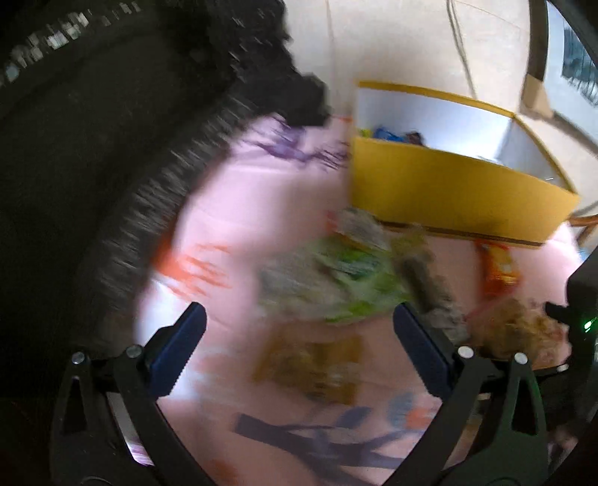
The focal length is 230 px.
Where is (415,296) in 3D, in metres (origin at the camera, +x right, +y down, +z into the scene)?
(0.117, 0.057, 0.205)

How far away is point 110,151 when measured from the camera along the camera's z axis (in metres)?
0.187

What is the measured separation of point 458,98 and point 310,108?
0.977ft

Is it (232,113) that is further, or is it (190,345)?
(232,113)

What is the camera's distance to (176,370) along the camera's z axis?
7.1cm

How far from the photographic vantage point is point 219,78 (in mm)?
359

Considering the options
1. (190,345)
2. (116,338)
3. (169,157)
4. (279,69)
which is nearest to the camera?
(190,345)

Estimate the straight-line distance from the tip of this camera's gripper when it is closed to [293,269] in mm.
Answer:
74

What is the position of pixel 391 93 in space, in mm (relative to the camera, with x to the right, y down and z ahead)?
(158, -249, 313)

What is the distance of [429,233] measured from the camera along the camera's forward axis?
25.6 cm

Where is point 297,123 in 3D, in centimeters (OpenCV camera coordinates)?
(-0.2, -25.0, 45.5)

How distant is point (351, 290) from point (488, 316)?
15.1 cm

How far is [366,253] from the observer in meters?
0.228

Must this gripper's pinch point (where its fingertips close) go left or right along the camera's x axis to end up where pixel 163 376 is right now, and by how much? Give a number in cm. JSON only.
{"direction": "left", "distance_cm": 4.8}

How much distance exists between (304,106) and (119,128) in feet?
1.158

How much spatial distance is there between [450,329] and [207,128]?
0.435 m

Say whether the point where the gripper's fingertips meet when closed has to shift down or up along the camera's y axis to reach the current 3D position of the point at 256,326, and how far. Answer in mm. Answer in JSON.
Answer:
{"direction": "down", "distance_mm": 56}

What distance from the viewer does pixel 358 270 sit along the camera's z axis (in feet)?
0.725

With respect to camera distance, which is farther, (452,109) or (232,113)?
(232,113)

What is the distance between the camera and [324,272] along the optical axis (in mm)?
211

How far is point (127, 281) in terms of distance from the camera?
198 mm

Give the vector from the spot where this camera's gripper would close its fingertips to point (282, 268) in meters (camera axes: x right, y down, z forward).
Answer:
(-0.014, -0.009, 0.071)

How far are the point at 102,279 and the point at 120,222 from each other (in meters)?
0.070

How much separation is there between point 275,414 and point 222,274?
170mm

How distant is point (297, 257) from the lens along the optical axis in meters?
0.225

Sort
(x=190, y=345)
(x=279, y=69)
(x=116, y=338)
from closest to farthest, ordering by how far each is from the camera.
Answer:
(x=190, y=345) < (x=116, y=338) < (x=279, y=69)

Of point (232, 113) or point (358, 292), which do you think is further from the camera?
point (232, 113)
